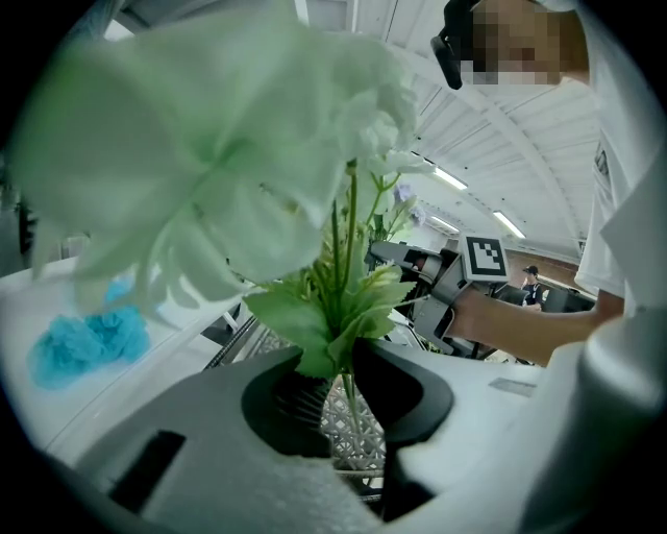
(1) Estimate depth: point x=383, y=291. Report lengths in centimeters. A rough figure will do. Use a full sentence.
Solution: In this image, the depth of point x=383, y=291 is roughly 10 cm.
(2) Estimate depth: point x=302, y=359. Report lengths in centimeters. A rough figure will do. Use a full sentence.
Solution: In this image, the depth of point x=302, y=359 is roughly 8 cm.
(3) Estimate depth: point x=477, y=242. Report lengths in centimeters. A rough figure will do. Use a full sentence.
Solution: In this image, the depth of point x=477, y=242 is roughly 16 cm.
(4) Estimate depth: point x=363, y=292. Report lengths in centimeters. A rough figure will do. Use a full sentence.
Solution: In this image, the depth of point x=363, y=292 is roughly 10 cm.
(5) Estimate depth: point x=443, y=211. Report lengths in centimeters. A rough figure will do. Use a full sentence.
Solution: In this image, the depth of point x=443, y=211 is roughly 381 cm.
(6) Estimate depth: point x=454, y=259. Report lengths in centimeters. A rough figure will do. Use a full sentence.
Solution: In this image, the depth of point x=454, y=259 is roughly 18 cm.
